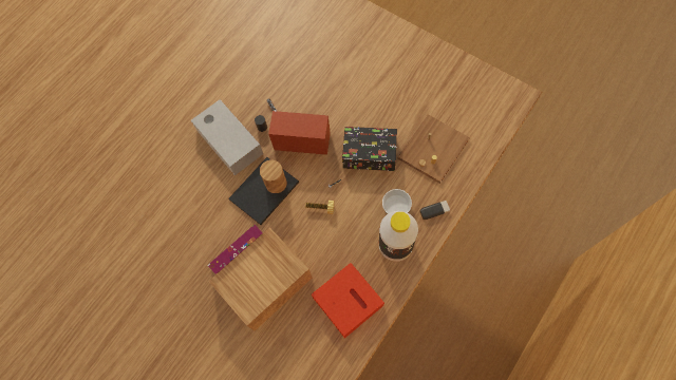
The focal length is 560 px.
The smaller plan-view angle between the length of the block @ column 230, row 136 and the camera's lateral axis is 50 deg.
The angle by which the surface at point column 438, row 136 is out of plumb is 90 deg.
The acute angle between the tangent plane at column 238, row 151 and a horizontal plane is 1 deg.
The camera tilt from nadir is 21 deg.
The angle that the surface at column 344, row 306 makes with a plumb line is 90 deg.
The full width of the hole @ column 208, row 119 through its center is 19 mm.
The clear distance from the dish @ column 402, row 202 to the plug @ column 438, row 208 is 17 mm.
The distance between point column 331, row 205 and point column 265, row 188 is 127 mm.
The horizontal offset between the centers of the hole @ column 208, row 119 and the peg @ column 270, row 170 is 170 mm.
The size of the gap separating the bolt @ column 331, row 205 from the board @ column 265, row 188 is 39 mm.
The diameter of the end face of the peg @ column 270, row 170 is 39 mm.
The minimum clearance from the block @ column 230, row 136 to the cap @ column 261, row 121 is 22 mm.
